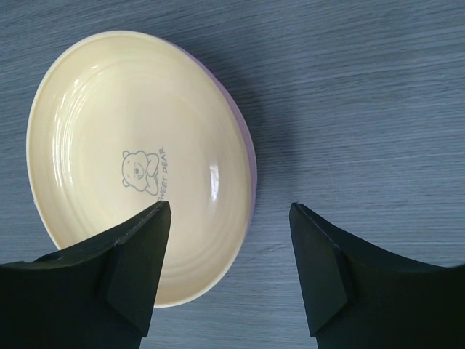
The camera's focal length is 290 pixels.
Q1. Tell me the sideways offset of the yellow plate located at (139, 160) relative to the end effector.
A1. Taken left-right from the claw, the yellow plate is located 7.4 centimetres left.

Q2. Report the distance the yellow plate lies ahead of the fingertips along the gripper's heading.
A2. Along the gripper's pointing direction, the yellow plate lies ahead of the fingertips by 7.4 centimetres.

